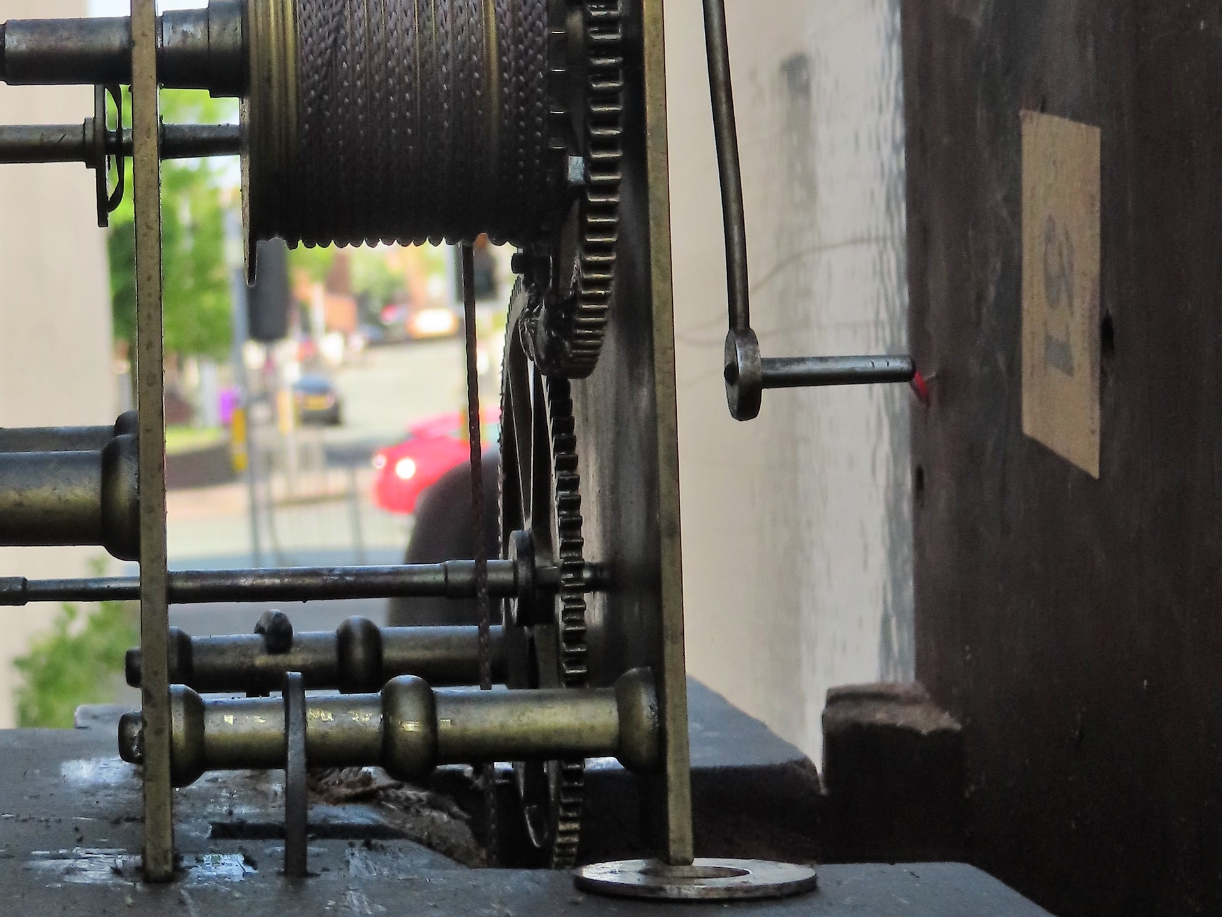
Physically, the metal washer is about 0.029 m in length.
